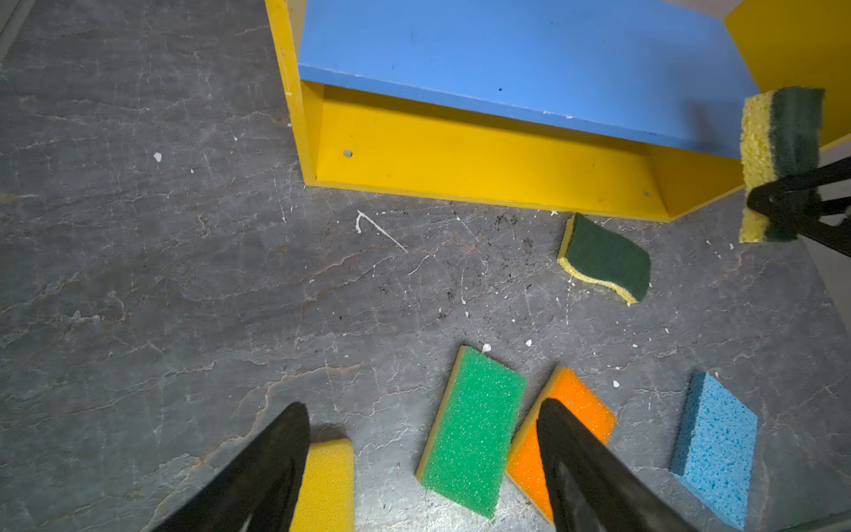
1. Does the green sponge @ (465, 455) have a width larger than 5 centimeters? (Y/N)
Y
2. What depth would a depth sensor at the camera report for the green sponge @ (465, 455), in centimeters? Answer in a sentence.
The z-distance from the camera to the green sponge @ (465, 455) is 25.8 centimeters.
3. Please tell me the depth of the blue board @ (627, 69) as seen from the camera. [centimeters] Answer in a sentence.
The picture puts the blue board @ (627, 69) at a depth of 29.1 centimeters.
